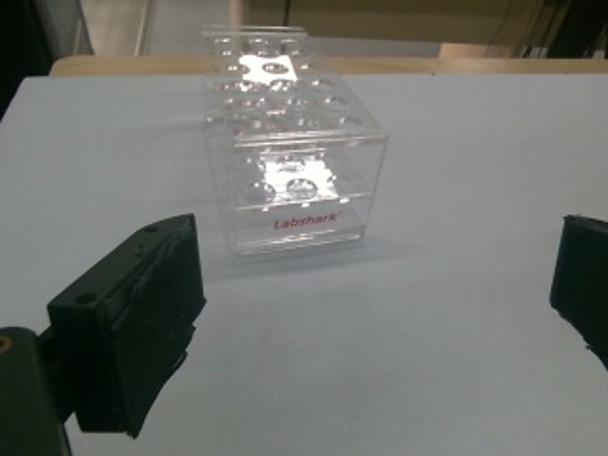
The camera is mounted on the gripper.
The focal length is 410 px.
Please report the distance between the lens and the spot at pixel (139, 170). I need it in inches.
11.4 in.
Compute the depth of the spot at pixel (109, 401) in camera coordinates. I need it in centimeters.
6.7 cm.
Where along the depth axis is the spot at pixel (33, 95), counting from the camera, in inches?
13.8 in.
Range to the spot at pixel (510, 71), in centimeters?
55.0 cm.
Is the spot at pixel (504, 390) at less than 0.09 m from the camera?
No.
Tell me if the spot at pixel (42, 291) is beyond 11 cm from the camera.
Yes.
